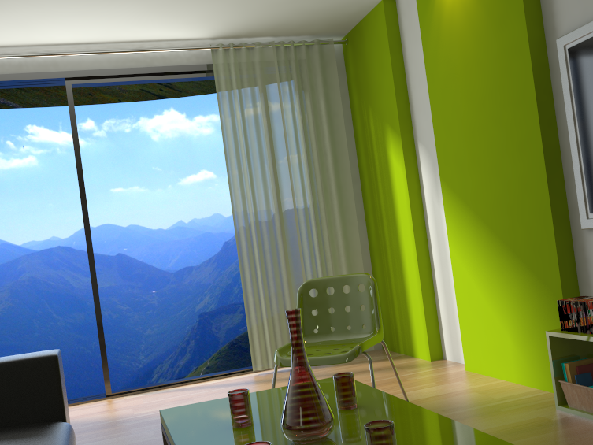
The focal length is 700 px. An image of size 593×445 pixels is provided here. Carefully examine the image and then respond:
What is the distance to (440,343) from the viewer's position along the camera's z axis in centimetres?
501

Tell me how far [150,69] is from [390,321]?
2744mm

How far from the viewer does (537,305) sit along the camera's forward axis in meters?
3.68

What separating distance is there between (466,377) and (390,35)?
247 centimetres

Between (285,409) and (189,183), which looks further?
(189,183)

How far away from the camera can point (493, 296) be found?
409cm

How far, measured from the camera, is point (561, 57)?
340cm

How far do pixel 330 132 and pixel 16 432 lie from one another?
3636 mm

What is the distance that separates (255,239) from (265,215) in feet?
0.69

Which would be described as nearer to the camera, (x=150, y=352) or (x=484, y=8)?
(x=484, y=8)

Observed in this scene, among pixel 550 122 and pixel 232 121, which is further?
pixel 232 121

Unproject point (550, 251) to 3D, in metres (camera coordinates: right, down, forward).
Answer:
(1.29, 0.15, 3.53)

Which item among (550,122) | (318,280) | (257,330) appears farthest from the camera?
(257,330)

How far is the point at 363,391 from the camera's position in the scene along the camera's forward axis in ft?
8.81

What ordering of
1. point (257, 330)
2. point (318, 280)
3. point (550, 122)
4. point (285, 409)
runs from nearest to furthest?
point (285, 409)
point (550, 122)
point (318, 280)
point (257, 330)

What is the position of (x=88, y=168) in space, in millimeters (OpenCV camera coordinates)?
(-3336, -870, 11298)

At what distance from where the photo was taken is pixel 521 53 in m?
3.58

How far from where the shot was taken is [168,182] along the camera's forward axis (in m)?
11.6

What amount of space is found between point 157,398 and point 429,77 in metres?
2.90

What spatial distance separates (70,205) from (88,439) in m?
7.73

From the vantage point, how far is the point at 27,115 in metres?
11.1

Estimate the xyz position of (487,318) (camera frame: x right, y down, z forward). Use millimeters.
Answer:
(1150, 580, 4181)

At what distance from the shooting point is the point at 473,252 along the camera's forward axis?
4.25 m
